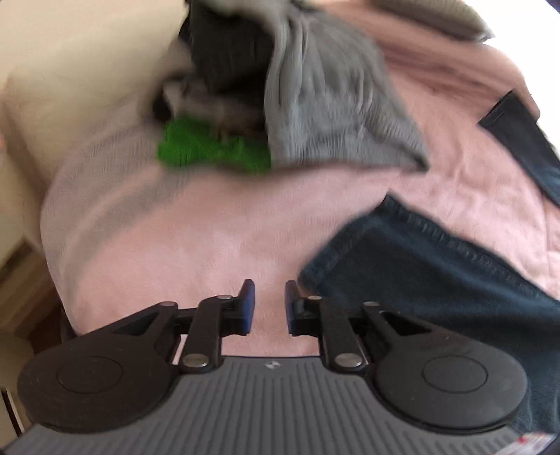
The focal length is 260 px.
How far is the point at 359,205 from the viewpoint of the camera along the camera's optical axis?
27.7 centimetres

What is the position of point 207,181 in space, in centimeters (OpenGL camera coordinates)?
(-8.0, 4.5, -29.7)

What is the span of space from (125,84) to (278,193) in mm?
474

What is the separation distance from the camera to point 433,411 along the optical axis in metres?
0.035

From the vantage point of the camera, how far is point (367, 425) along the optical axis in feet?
0.118

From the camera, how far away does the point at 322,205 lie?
0.908ft

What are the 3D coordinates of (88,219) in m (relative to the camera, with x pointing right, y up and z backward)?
(-0.248, -0.001, -0.277)

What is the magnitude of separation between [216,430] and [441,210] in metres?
0.327

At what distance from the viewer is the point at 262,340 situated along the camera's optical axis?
18.9cm

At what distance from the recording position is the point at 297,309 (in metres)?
0.098

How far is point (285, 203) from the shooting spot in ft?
0.908

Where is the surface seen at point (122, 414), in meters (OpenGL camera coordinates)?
(-0.032, -0.040, -0.034)

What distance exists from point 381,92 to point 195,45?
0.943 ft

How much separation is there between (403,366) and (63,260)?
36.7 cm

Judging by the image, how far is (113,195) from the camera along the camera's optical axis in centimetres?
29.6

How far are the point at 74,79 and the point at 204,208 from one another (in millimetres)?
474

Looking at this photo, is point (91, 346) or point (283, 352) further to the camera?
point (283, 352)

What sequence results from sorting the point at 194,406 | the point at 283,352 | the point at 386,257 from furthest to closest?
the point at 386,257 → the point at 283,352 → the point at 194,406

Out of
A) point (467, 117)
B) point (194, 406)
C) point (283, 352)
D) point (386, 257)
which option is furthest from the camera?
point (467, 117)

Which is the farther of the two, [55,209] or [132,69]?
[132,69]

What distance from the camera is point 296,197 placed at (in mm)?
282

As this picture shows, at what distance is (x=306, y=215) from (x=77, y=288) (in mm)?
271

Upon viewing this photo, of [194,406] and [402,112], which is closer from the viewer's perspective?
[194,406]
